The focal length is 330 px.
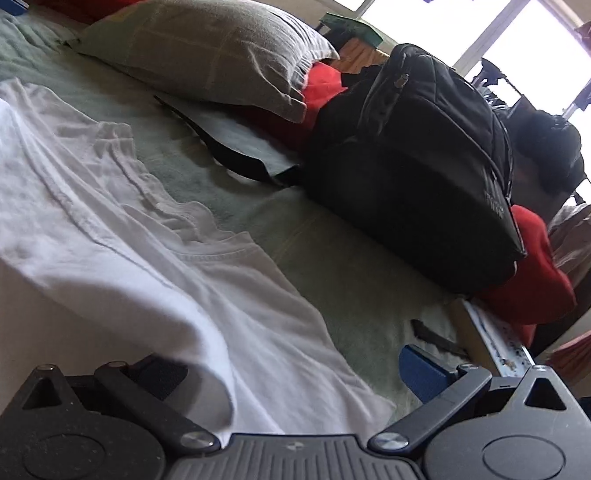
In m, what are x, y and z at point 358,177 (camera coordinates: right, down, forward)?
(0.073, -0.073, 0.374)

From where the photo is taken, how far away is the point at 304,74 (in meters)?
0.54

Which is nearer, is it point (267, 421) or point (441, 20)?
point (267, 421)

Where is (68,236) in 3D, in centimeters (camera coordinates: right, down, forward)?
(-13.3, -0.5, 15.9)

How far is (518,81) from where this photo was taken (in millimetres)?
1746

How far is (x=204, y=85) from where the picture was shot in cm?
43.4

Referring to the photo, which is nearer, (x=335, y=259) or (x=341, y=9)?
(x=335, y=259)

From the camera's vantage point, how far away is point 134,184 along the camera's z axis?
0.792ft

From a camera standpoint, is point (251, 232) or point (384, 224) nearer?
point (251, 232)

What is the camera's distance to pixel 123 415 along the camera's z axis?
65 millimetres

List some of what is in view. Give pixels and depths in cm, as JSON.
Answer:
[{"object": "large black backpack", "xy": [420, 165], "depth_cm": 33.5}, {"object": "shirt", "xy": [99, 231], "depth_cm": 17.9}]

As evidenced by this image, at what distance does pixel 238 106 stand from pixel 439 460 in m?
0.51

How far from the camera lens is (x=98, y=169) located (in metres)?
0.22

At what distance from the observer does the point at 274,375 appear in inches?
6.89

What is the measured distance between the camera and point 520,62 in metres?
1.68

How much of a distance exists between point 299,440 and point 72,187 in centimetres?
22.2

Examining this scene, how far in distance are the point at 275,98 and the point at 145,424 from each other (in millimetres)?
449

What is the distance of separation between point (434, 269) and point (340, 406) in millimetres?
323
